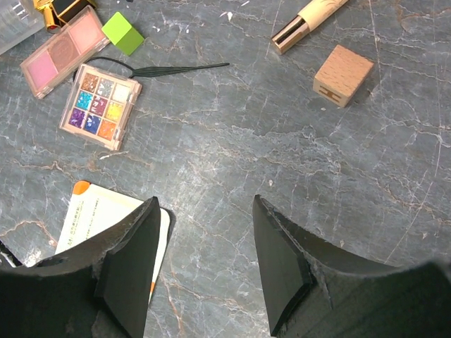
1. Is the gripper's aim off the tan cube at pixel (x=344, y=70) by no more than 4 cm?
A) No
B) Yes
A)
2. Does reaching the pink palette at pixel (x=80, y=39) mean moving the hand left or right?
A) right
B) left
B)
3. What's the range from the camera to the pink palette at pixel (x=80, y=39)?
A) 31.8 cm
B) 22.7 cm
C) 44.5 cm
A)
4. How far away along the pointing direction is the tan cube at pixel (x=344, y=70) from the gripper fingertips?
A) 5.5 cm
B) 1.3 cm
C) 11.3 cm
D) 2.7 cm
C)
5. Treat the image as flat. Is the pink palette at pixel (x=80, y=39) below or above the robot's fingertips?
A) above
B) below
A)
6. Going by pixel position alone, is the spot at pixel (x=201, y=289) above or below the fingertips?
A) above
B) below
B)
